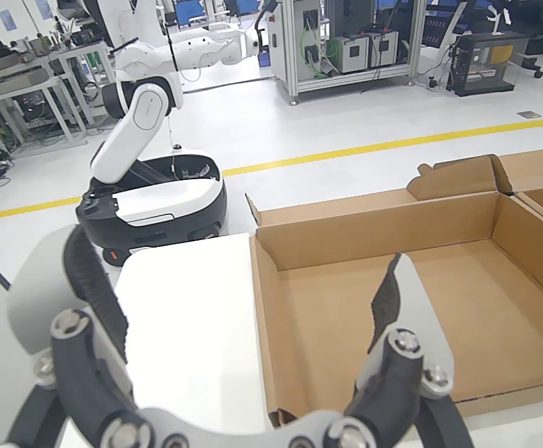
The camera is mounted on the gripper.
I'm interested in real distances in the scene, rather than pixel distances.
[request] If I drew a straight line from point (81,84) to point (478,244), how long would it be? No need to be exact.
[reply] Roughly 423 centimeters
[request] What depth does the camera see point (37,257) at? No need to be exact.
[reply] Roughly 8 centimeters
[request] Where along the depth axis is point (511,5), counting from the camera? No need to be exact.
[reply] Roughly 296 centimeters
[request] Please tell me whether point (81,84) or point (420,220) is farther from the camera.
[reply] Point (81,84)
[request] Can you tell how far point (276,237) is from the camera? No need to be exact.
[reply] Roughly 40 centimeters
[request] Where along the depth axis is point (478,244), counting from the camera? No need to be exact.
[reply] Roughly 41 centimeters
